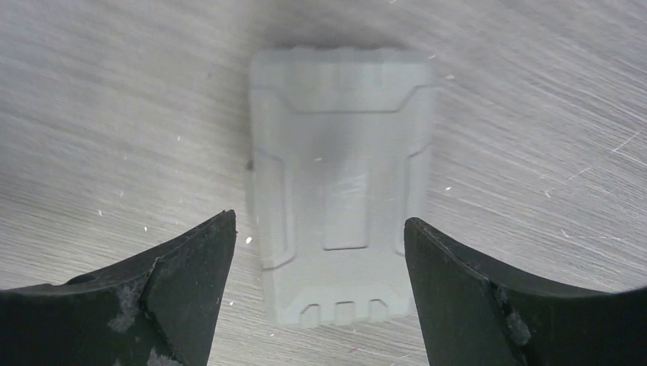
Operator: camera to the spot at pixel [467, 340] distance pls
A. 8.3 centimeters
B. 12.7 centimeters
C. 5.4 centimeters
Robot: A
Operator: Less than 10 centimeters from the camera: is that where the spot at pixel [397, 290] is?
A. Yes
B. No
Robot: B
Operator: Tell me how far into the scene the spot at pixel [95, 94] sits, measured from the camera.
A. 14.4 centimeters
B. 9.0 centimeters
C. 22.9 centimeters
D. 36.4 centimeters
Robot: C
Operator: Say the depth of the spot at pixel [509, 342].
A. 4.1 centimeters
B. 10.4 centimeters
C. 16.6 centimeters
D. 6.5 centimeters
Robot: D
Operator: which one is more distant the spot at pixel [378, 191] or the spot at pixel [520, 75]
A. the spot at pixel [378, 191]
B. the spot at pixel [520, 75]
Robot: B
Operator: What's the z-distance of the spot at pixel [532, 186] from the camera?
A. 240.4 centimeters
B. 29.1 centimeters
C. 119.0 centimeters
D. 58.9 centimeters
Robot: B
